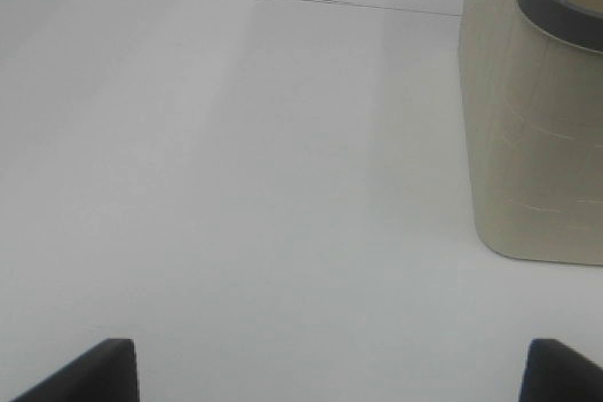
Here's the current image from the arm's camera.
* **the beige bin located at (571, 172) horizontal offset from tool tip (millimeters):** right: 157
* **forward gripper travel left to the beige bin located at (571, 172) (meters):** 0.246
